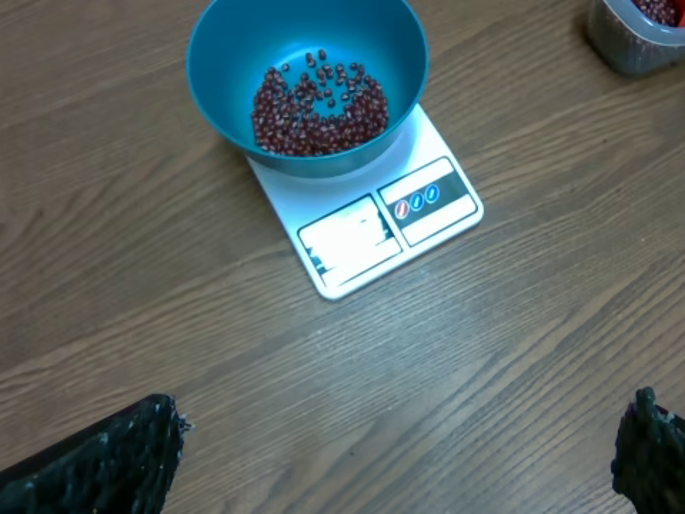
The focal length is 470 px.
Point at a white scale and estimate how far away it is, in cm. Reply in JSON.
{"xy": [366, 219], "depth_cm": 37.5}
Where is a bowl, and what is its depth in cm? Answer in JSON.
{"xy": [254, 34], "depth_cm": 36.7}
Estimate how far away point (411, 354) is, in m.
0.362
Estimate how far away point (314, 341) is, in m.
0.362
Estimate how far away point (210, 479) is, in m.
0.329
